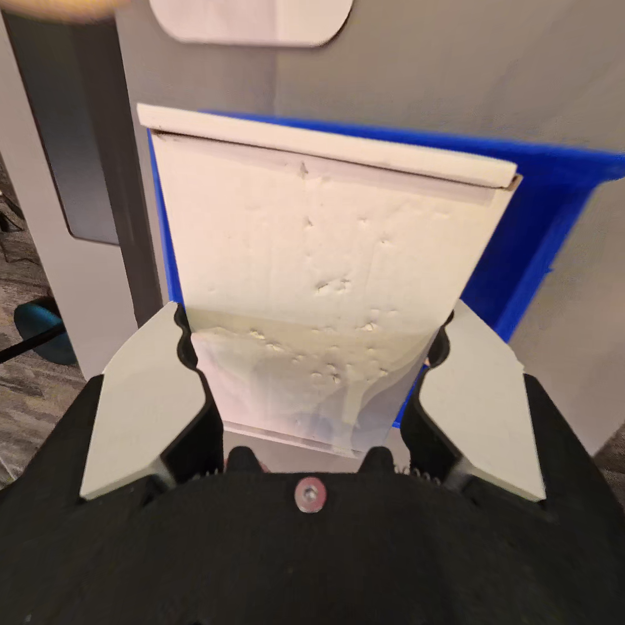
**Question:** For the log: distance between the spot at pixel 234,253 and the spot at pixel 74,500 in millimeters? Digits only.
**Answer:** 76

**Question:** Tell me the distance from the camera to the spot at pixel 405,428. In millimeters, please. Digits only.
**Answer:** 74

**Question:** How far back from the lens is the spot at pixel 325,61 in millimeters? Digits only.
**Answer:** 214

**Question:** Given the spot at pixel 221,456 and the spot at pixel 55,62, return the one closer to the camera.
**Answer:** spot at pixel 221,456

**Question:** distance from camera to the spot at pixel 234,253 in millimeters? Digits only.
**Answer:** 97

